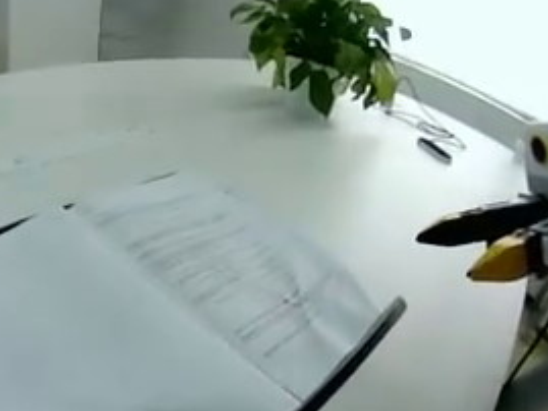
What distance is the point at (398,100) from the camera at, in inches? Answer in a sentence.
Measured from the camera, the point at (398,100) is 66.8 in away.
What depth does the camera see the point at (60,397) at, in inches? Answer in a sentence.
The point at (60,397) appears at a camera distance of 8.6 in.
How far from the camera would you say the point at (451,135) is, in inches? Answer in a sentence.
Along the camera's viewing axis, the point at (451,135) is 55.4 in out.
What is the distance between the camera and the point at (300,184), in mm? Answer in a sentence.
The point at (300,184) has a depth from the camera of 616 mm.
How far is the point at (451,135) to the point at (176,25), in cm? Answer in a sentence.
distance from the point at (451,135) to the point at (176,25) is roughly 240.1 cm
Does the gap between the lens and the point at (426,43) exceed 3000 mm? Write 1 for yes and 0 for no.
0
